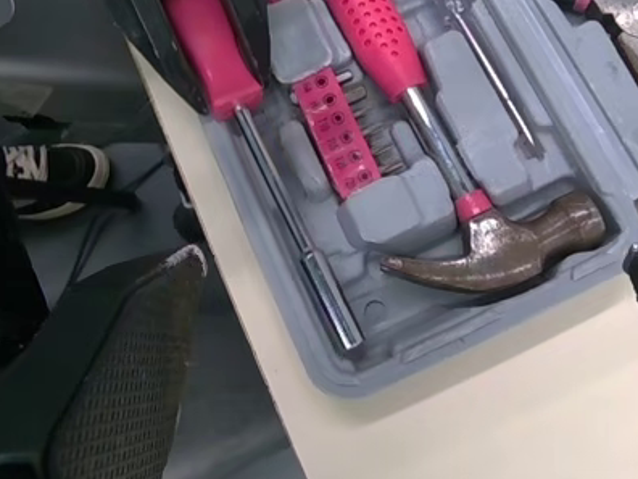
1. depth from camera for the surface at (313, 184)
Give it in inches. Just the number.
8.8
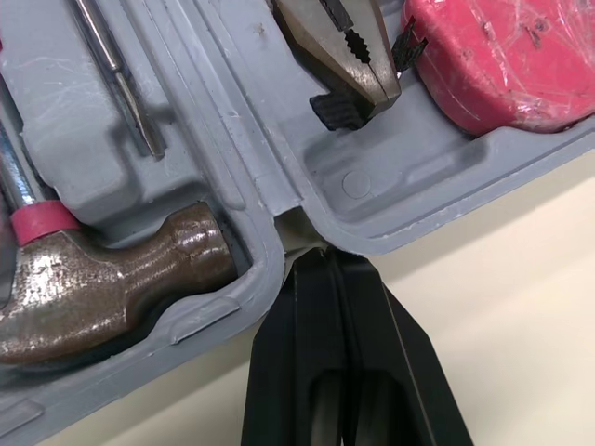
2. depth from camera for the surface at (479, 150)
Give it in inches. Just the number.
3.9
